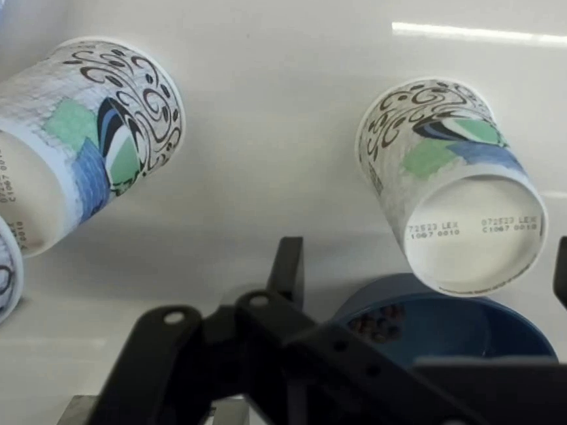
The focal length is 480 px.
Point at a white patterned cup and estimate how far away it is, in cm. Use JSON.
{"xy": [462, 207], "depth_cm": 19.7}
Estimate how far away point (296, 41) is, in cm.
27.0
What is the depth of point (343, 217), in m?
0.323
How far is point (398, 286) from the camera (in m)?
0.316
